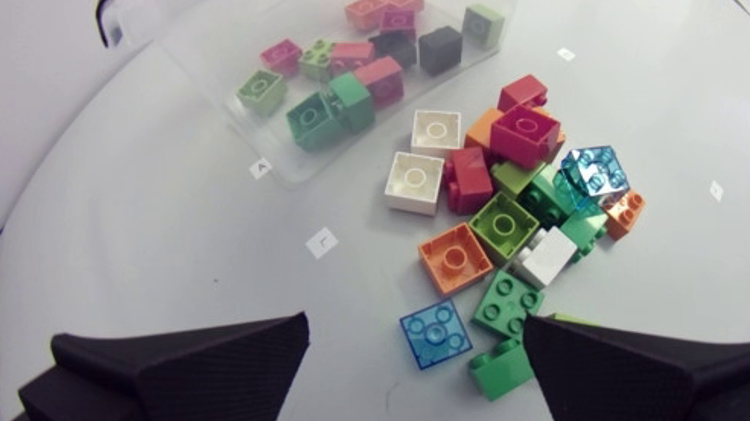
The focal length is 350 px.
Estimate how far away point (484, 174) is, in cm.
20.0
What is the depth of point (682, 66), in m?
0.284
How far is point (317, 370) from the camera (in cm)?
19.4
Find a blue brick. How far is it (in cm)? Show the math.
Pixel: (437, 335)
Opposite edges: (409, 345), (462, 324)
Span in the image = sqrt((462 - 409)^2 + (345 - 324)^2) = 57 px
Real span ≈ 3.1 cm
Depth = focal length * real span / span in the image = 350 * 3.1 / 57 = 19.0 cm
